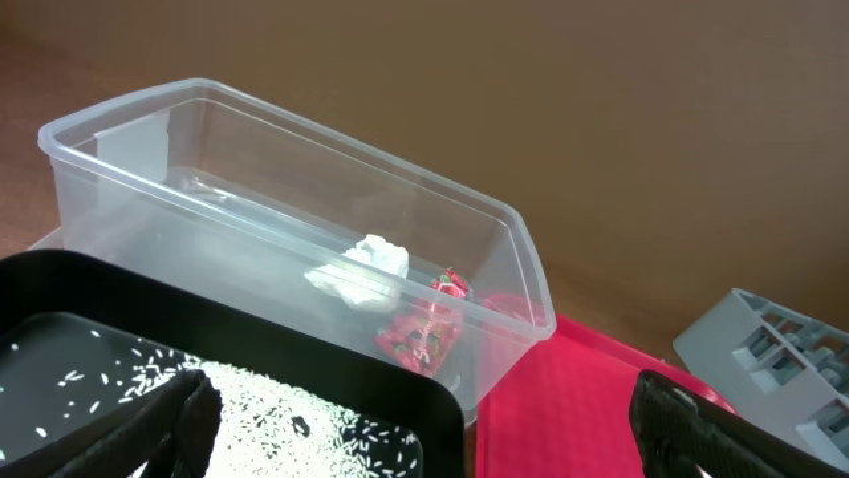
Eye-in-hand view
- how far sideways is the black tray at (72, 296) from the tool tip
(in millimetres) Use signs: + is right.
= -211
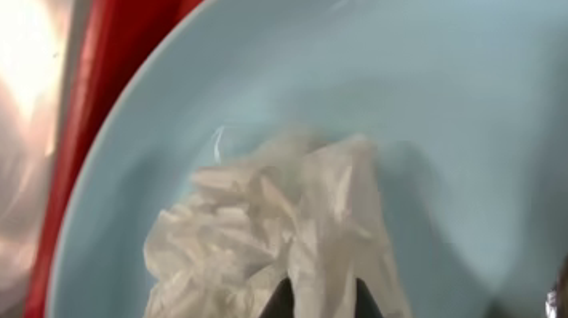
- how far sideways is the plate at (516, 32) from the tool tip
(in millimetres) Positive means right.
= 47
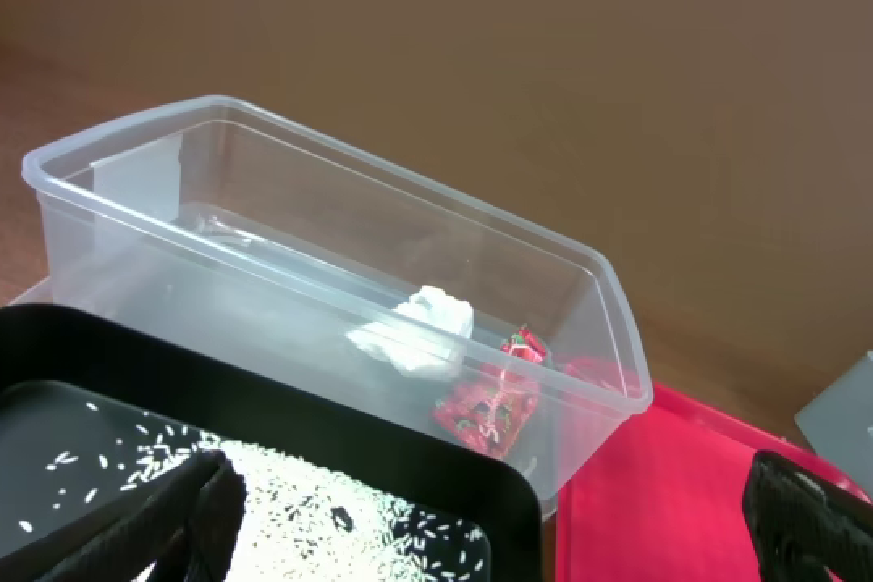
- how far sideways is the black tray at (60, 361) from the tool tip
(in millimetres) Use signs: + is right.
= -212
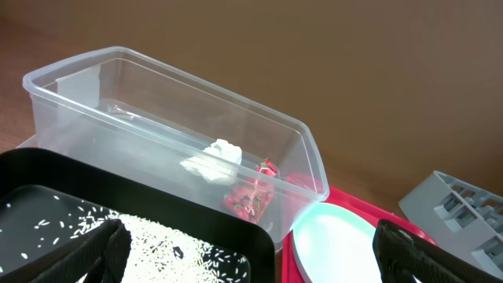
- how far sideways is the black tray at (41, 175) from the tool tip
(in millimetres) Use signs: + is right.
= -212
